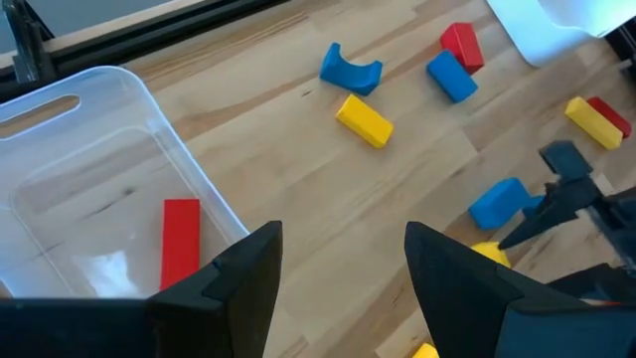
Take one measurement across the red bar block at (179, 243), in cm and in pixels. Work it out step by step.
Physical size ~ 2.8 cm
Edges: (163, 243), (199, 245)
Apparent size = sqrt((199 - 163)**2 + (245 - 243)**2) = 36 px
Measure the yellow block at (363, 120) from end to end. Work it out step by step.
Physical size ~ 6.1 cm
Edges: (343, 105), (387, 138)
Apparent size = sqrt((387 - 343)**2 + (138 - 105)**2) = 55 px
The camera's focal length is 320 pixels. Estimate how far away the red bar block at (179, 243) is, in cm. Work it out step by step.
Distance from the camera = focal length * physical size / apparent size = 320 * 2.8 / 36 = 24.9 cm
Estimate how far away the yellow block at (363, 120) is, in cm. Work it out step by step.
Distance from the camera = focal length * physical size / apparent size = 320 * 6.1 / 55 = 35.5 cm
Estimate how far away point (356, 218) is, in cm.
33.9
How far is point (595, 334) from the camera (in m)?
0.044
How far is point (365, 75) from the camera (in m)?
0.361
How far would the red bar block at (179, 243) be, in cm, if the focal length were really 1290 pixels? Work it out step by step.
Distance from the camera = focal length * physical size / apparent size = 1290 * 2.8 / 36 = 100.3 cm
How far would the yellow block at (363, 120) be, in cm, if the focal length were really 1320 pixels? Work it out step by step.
Distance from the camera = focal length * physical size / apparent size = 1320 * 6.1 / 55 = 146.4 cm
